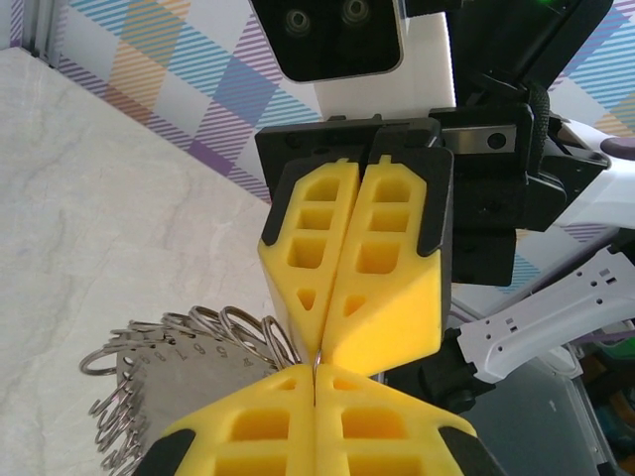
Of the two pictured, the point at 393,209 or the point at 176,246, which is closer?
the point at 393,209

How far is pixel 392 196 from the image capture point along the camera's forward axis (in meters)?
0.117

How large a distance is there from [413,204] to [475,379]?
1.370 ft

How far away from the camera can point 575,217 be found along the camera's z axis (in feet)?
0.822

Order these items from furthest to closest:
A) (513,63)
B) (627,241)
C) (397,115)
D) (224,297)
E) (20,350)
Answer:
1. (224,297)
2. (627,241)
3. (20,350)
4. (513,63)
5. (397,115)

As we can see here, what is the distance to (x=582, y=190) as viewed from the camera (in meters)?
0.232

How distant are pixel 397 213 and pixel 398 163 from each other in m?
0.020

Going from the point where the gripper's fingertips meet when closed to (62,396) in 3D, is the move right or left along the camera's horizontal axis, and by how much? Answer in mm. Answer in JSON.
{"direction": "left", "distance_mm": 227}

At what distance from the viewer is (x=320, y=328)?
0.308ft

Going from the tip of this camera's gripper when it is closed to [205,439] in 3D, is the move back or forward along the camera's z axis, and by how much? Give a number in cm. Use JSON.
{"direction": "back", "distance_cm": 3.2}

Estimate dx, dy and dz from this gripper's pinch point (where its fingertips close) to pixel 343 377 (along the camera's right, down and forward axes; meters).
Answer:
(0.006, -0.006, -0.010)

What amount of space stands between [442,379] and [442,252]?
0.424 metres

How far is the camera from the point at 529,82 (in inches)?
7.24

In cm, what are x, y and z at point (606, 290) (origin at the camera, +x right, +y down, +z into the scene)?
(29.1, 5.0, 38.0)

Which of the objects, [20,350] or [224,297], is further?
[224,297]

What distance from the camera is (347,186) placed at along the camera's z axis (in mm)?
118

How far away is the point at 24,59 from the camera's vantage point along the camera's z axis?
0.602 meters

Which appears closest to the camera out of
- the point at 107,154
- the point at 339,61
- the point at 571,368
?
the point at 339,61

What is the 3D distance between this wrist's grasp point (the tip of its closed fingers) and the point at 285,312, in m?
0.021

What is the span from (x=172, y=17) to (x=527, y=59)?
0.608m

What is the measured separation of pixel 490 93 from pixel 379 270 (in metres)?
0.124

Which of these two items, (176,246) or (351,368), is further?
(176,246)

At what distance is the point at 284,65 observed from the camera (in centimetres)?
12.8

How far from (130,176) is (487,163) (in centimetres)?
54.0

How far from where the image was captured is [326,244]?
107 millimetres

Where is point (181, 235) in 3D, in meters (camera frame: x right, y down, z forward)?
(-0.184, -0.005, 0.546)

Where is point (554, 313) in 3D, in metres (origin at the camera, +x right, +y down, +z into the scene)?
(0.257, 0.079, 0.409)
